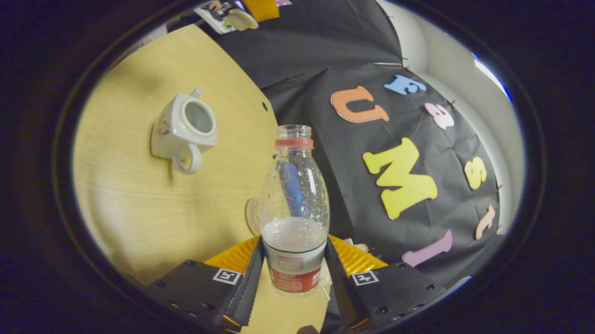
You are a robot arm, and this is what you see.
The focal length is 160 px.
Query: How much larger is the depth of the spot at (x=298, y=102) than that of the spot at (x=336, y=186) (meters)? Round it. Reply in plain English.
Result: I'd say 0.26 m.
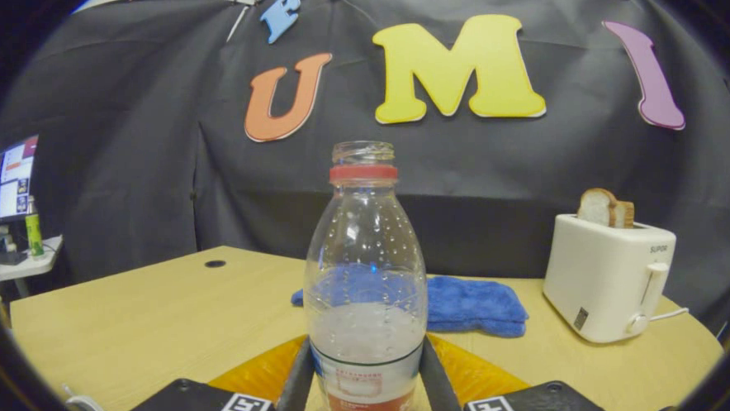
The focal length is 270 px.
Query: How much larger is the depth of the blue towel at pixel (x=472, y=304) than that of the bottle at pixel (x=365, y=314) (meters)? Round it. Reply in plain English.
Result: I'd say 0.25 m.
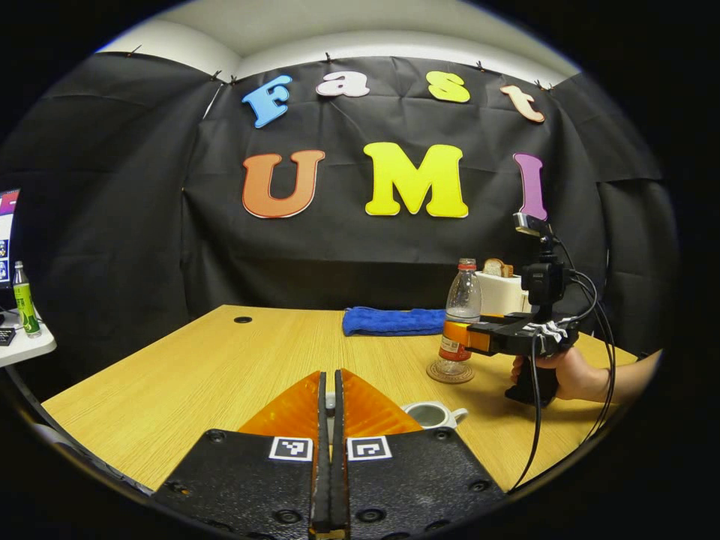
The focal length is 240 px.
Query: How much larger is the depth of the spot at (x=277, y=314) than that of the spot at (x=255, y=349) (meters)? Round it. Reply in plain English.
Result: I'd say 0.24 m.
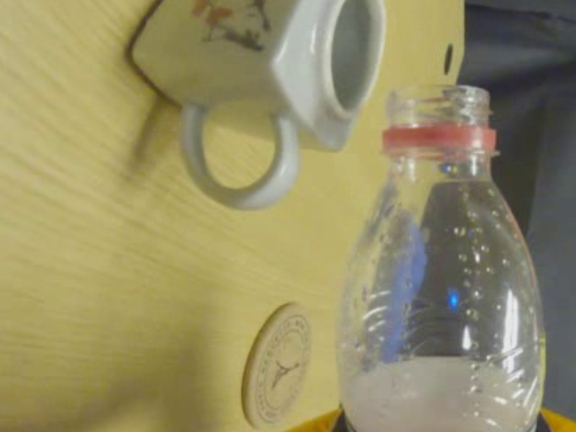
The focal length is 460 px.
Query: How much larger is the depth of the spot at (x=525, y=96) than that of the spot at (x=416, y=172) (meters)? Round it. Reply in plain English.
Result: I'd say 0.72 m.
